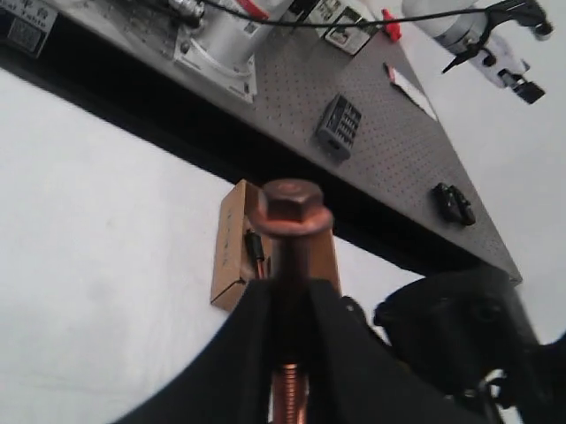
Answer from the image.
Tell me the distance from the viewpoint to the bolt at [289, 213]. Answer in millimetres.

98 mm

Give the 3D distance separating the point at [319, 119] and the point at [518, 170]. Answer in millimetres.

577 mm

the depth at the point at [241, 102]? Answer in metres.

0.635 m

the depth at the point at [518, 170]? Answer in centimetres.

105.5 cm

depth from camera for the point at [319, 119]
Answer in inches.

30.5 in

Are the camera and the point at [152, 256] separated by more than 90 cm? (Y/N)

N

